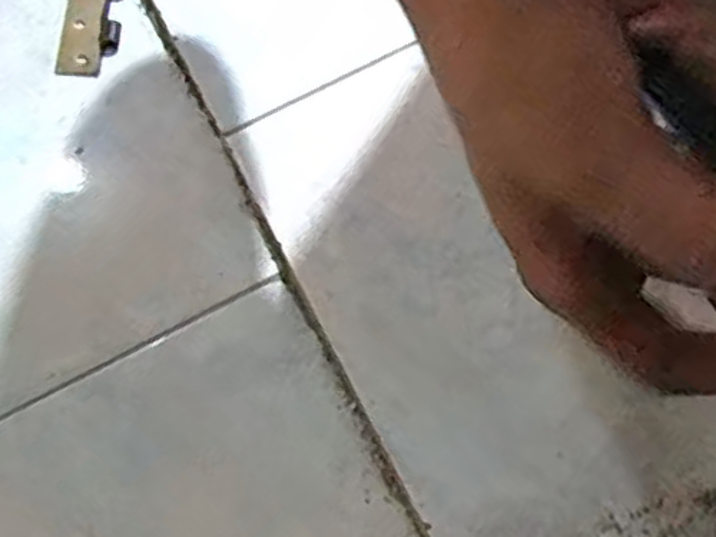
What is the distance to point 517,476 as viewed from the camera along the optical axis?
0.479 m

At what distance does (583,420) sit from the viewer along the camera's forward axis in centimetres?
48.3

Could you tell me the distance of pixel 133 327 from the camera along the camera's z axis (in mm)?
510

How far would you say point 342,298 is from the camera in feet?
1.649

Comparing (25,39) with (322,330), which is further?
(25,39)

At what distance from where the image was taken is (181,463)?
497 mm

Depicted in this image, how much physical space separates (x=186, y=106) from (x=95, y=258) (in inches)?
4.56

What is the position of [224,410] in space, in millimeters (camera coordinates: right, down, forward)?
(-78, 82, 503)

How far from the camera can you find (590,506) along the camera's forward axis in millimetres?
475

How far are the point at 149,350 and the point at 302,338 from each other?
92 mm

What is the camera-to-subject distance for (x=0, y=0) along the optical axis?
22.47 inches

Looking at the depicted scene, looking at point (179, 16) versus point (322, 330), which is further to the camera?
point (179, 16)

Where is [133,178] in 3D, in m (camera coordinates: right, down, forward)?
(-0.143, -0.058, 0.535)

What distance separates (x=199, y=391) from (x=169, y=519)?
0.071 metres

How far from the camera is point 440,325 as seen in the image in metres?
0.503

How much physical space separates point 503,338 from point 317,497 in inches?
5.49

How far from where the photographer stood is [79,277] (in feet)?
1.686

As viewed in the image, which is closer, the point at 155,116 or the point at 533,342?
the point at 533,342

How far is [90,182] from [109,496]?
0.190 m

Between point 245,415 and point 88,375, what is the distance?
96 millimetres

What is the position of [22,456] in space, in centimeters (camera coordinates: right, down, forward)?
(-19.2, 10.7, 49.3)
